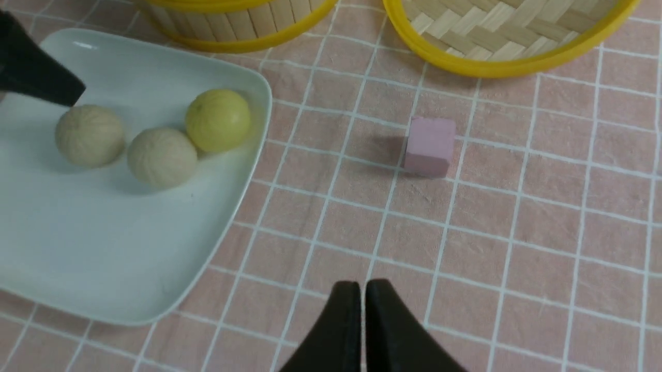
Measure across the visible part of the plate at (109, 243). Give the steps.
Real span ~ 24.7 cm
Opposite edges: (82, 316), (152, 44)
Span in the image = sqrt((152 - 82)**2 + (316 - 44)**2) = 281 px
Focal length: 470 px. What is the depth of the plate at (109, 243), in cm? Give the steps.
Distance = focal length * real span / span in the image = 470 * 24.7 / 281 = 41.3 cm
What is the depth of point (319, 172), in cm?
39.9
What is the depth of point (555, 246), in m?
0.358
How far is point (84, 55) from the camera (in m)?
0.447
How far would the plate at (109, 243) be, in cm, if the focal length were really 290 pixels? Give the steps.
Distance = focal length * real span / span in the image = 290 * 24.7 / 281 = 25.5 cm
